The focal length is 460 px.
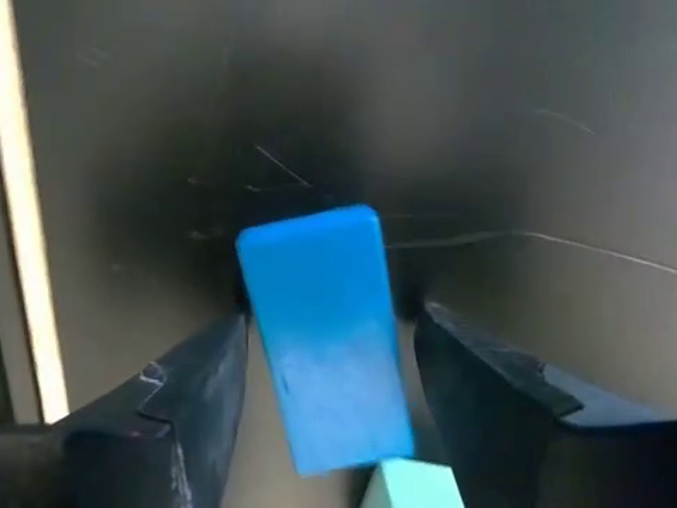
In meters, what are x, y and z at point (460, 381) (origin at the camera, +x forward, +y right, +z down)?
(0.089, 0.023, 0.024)

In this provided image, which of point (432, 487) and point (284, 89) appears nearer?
point (284, 89)

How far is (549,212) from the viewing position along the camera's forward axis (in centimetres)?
11.4

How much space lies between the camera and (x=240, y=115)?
10.1 centimetres

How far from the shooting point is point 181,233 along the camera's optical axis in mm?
108

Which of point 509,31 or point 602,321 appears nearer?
point 509,31

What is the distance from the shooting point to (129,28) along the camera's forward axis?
3.69 inches

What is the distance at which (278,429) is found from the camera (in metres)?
0.127

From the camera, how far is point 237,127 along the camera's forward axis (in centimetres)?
10.2

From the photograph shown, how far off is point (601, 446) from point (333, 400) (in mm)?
58

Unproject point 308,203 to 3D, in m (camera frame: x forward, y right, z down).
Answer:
(0.108, -0.007, -0.012)

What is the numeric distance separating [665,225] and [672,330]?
0.097 ft

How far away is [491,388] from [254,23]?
8.4 centimetres

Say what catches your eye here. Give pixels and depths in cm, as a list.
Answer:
- blue block [318, 336]: 9.9 cm

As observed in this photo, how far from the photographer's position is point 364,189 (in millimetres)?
108

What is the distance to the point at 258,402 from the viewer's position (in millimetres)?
124

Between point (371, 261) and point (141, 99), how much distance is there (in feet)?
0.201
